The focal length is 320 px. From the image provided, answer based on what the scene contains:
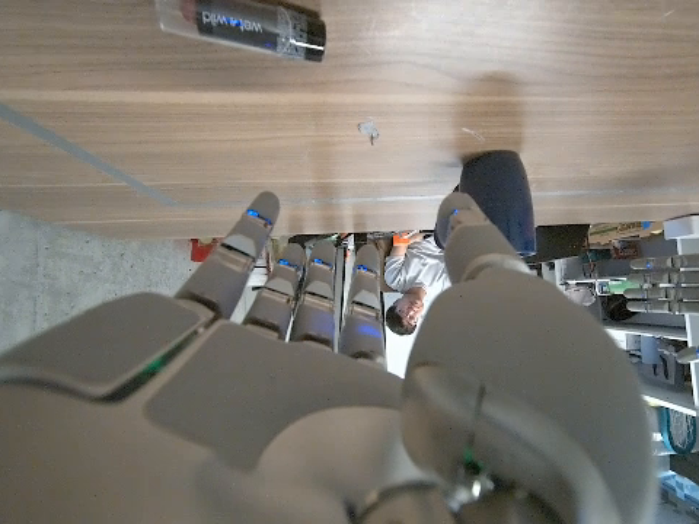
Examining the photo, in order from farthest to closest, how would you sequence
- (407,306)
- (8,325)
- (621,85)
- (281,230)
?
(407,306) > (281,230) > (8,325) > (621,85)

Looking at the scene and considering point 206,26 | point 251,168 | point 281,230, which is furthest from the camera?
point 281,230

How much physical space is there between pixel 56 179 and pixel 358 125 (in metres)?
0.345

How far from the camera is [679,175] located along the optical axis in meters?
0.432

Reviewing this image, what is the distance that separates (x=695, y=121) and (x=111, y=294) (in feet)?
3.071

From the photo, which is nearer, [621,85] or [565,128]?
[621,85]

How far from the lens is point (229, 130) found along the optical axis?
0.287 m

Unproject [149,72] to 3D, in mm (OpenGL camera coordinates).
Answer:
(-124, 110, -216)

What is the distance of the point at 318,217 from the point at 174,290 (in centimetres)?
60.2

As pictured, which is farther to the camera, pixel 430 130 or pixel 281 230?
pixel 281 230

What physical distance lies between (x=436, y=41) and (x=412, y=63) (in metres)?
0.021

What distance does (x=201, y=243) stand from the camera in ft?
3.409

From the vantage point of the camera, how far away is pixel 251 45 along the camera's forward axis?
0.546ft

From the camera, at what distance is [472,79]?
0.223m

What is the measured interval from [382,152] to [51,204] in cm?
45.5

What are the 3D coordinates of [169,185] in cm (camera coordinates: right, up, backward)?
(-21.6, 8.5, -41.4)

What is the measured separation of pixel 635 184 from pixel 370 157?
1.427 feet

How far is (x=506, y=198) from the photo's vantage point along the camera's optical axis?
326mm

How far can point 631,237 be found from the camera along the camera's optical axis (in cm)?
185.2

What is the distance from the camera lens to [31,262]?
0.535 m

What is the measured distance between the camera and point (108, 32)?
0.186 meters

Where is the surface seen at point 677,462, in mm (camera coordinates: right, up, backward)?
(2015, -1134, -1795)
